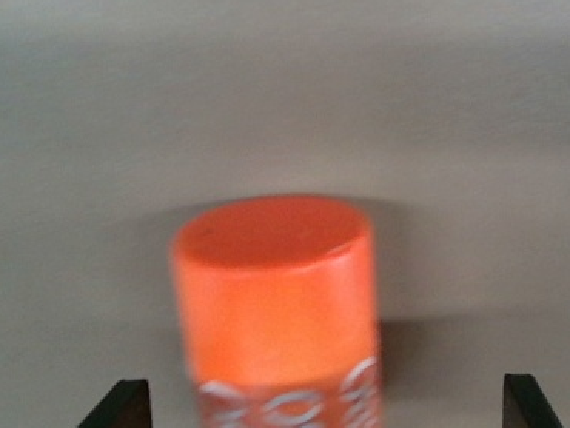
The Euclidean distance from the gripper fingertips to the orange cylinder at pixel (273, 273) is 5.6 cm.
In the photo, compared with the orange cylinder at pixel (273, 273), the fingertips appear lower.
